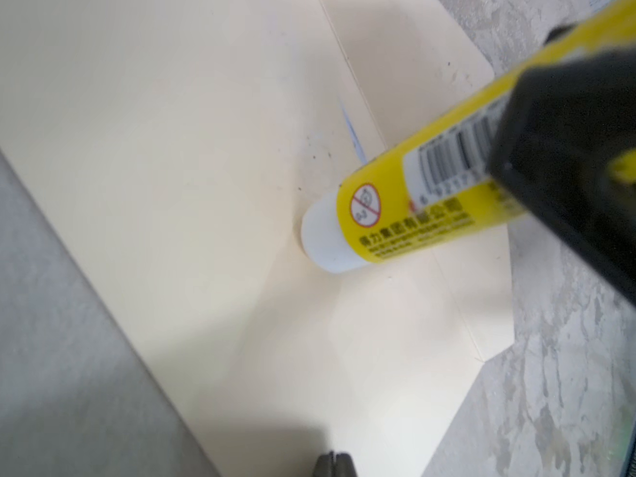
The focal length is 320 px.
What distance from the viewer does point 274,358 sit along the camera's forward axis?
9.5 centimetres

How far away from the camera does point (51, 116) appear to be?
3.00 inches

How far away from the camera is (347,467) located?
7.8 cm

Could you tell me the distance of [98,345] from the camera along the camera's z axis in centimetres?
7.4

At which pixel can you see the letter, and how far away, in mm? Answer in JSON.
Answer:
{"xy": [352, 137], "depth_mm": 125}

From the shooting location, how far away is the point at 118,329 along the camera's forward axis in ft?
0.252

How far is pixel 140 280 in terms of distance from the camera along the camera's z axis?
0.080 metres

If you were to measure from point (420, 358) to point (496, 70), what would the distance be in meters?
0.182

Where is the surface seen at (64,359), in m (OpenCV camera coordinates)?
(-0.054, 0.024, 0.071)

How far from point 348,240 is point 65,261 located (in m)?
0.064

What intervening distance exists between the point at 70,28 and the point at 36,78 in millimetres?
15

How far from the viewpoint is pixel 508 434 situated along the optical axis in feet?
0.501

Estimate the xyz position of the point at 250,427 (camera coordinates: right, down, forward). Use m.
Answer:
(-0.018, 0.049, 0.088)

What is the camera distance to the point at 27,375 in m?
0.068

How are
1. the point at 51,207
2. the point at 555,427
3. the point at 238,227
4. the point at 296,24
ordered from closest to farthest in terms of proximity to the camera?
the point at 51,207, the point at 238,227, the point at 296,24, the point at 555,427

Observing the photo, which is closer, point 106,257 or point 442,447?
point 106,257

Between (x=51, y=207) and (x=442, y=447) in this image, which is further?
(x=442, y=447)

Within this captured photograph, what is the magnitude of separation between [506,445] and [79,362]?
178mm
